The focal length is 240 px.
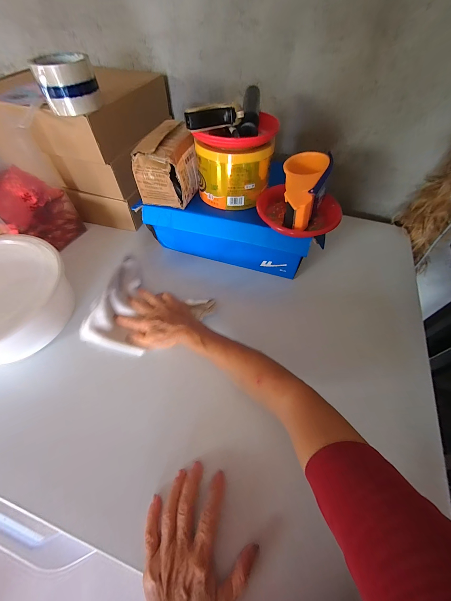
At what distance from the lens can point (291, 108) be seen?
0.516 m

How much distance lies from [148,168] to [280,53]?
1.172ft

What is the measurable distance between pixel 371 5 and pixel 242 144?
0.313 m

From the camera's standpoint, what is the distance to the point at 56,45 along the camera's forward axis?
571 mm

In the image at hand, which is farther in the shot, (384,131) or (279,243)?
(384,131)

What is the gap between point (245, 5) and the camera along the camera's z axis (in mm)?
429

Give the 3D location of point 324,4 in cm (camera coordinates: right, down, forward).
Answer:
(16.5, -49.6, 39.4)

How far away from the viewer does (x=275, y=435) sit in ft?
1.069

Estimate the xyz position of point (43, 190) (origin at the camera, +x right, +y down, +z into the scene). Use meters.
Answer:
(-0.372, -0.226, 0.482)

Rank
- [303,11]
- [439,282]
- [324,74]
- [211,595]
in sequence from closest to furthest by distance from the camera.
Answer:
1. [211,595]
2. [303,11]
3. [324,74]
4. [439,282]

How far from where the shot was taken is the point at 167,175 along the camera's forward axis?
1.269ft

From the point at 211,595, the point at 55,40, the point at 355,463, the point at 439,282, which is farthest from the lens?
the point at 439,282

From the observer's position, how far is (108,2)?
0.489 m

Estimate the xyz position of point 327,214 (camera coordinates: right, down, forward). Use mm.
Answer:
(180, -151, 414)

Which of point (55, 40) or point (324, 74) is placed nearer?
point (324, 74)

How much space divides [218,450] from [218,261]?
36.7cm

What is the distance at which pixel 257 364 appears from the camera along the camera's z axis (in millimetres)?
320

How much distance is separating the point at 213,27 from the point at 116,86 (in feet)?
0.742

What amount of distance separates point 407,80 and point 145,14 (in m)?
0.532

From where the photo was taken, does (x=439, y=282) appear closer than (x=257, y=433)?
No

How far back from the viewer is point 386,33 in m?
0.403

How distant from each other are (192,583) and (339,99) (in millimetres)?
795

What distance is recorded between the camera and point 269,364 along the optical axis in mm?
324
